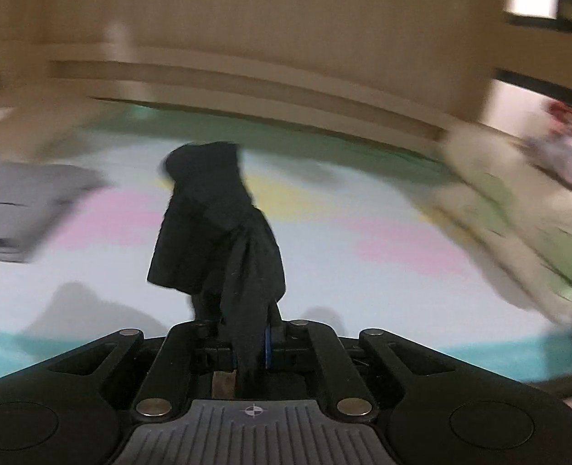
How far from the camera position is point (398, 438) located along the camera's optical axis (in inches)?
2.08

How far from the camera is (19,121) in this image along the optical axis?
678mm

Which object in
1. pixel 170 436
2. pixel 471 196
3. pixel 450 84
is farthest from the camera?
pixel 450 84

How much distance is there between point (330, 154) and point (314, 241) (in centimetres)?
64.8

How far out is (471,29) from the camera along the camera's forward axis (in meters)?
1.249

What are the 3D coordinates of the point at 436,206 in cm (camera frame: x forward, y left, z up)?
(99.9, -47.2, 8.1)

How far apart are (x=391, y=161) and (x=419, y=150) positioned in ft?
0.695

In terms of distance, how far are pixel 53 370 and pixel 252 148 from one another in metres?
1.035

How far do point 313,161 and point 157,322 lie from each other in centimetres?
83.0

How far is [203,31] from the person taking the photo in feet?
3.668

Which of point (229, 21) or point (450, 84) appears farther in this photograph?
point (450, 84)

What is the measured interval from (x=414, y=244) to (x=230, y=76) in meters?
0.913

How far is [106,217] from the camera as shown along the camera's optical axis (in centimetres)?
54.5

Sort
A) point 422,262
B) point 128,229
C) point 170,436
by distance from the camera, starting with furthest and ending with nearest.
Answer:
point 422,262 → point 128,229 → point 170,436

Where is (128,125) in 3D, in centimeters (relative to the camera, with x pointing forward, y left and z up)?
(102.5, 52.2, 36.3)

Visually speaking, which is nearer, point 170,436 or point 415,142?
point 170,436

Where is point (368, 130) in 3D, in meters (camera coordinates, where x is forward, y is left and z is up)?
(1.377, -0.353, 0.429)

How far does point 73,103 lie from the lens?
945 millimetres

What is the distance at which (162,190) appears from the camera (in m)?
0.678

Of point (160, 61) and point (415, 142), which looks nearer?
point (160, 61)

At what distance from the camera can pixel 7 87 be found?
0.808 metres

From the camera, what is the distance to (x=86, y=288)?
38.7 cm

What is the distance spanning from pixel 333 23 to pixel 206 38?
50.5 cm
